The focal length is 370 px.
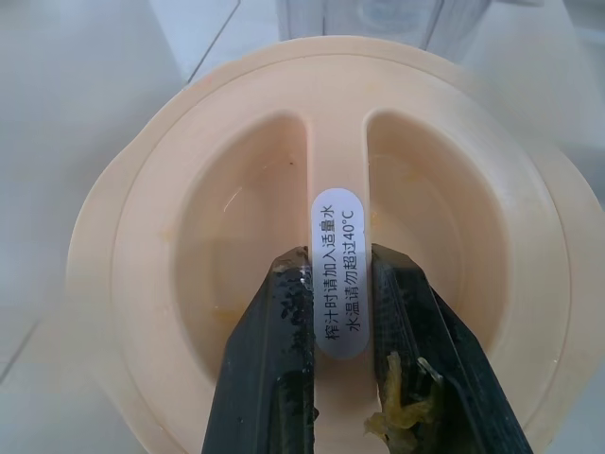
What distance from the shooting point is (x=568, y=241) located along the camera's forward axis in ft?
0.336

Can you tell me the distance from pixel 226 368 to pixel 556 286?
3.49 inches

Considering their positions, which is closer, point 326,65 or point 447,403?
point 447,403

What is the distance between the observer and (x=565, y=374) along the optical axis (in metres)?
0.093

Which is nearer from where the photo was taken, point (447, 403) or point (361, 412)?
point (447, 403)

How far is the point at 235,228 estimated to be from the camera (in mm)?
126

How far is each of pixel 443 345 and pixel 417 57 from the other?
93 millimetres

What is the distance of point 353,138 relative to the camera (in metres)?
0.104

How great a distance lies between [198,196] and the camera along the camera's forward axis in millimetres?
108

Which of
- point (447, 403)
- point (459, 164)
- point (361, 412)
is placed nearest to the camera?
point (447, 403)

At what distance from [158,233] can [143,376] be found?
0.121 feet

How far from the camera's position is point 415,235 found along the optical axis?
0.129m

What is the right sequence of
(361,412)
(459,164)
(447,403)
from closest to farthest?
(447,403)
(361,412)
(459,164)

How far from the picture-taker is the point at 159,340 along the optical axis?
3.69 inches

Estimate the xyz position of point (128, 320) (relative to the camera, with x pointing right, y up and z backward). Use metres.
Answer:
(-0.044, -0.024, -0.095)

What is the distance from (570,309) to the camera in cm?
9.7

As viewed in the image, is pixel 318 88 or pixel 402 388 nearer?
pixel 402 388

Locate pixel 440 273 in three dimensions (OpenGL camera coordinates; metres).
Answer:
(0.046, -0.015, -0.123)

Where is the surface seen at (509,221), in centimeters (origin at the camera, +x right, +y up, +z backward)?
(5.9, 0.2, -10.4)

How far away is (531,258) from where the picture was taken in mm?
101

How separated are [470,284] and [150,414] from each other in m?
0.096

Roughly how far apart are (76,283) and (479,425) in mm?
99

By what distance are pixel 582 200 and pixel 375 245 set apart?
6.4 centimetres
